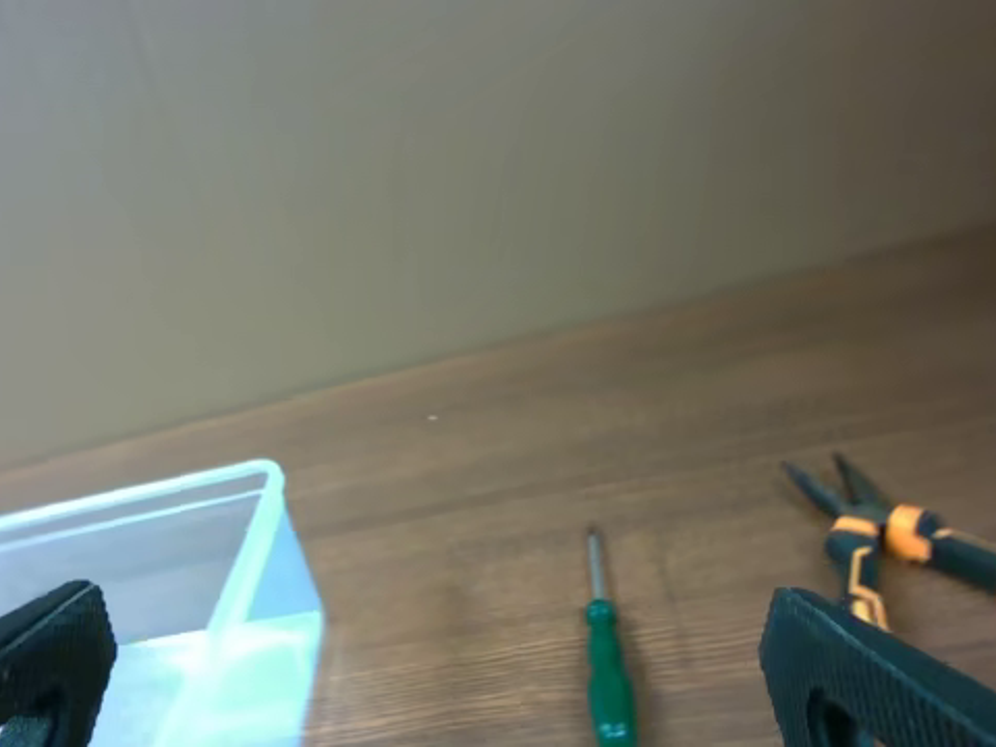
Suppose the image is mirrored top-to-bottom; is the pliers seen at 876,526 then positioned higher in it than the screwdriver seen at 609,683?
no
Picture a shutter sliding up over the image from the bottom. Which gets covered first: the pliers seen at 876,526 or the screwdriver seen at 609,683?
the screwdriver
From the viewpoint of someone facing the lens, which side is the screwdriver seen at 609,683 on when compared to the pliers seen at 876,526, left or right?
right
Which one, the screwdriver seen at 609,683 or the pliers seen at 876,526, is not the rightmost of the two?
the screwdriver
